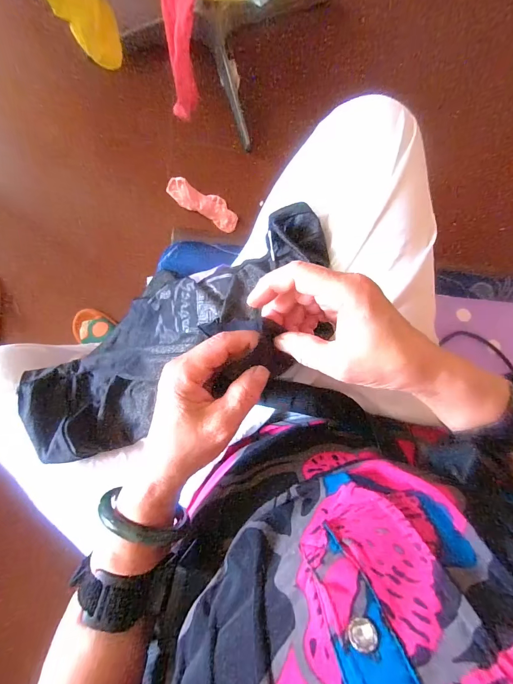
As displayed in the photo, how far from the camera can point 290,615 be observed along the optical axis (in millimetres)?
174

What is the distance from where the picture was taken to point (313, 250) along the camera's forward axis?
12.55 inches

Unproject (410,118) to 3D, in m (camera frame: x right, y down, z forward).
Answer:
(0.149, -0.215, 0.323)

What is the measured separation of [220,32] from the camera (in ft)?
2.665

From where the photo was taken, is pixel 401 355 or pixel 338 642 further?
pixel 401 355

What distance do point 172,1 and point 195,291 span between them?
425 millimetres

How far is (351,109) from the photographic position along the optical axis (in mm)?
334

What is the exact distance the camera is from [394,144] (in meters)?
0.313

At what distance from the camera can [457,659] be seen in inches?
5.12

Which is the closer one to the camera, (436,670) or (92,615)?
(436,670)

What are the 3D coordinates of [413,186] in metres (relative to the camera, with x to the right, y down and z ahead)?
(0.147, -0.146, 0.314)

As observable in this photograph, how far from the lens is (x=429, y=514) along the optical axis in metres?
0.185

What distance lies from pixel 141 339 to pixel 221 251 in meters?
0.162

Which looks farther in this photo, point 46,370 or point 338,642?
point 46,370

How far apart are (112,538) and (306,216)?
0.304 metres

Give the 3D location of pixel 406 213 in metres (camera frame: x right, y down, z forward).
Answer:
(0.141, -0.121, 0.315)

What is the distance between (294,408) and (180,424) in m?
0.151

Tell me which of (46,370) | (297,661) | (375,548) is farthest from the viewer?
(46,370)

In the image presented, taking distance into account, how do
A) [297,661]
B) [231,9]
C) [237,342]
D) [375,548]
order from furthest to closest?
[231,9] > [237,342] > [375,548] > [297,661]

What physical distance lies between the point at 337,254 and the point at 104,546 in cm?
30.0

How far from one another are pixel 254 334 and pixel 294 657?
0.177m

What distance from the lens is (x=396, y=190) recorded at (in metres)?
0.308

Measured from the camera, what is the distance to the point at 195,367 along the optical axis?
0.761ft
